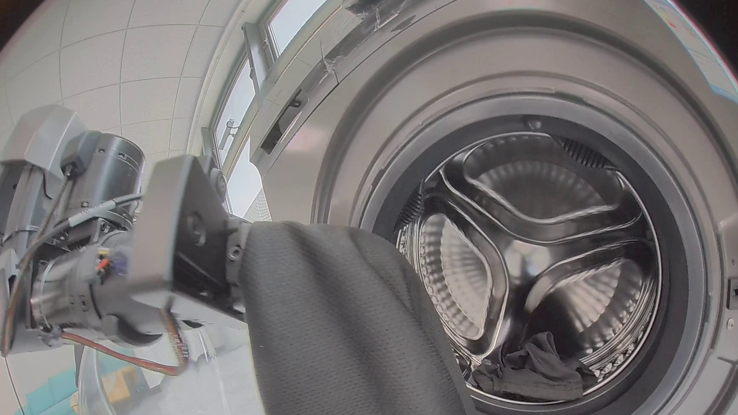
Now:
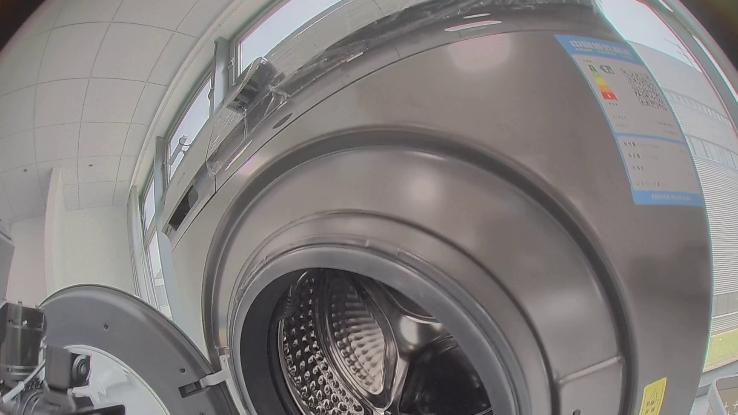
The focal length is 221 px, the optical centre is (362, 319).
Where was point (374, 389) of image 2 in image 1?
[472, 334]
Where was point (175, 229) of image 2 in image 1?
[269, 152]
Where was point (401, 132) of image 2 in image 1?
out of view
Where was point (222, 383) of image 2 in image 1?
hidden
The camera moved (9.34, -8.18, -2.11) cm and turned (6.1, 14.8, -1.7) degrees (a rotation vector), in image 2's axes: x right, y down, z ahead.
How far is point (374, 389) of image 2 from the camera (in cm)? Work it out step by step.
Same point in image 1: (472, 334)
Lens distortion: too large to triangulate
Depth ≈ 52.9 cm
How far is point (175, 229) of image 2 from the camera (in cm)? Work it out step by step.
Same point in image 1: (269, 152)
Lens distortion: too large to triangulate
Depth ≈ 26.7 cm
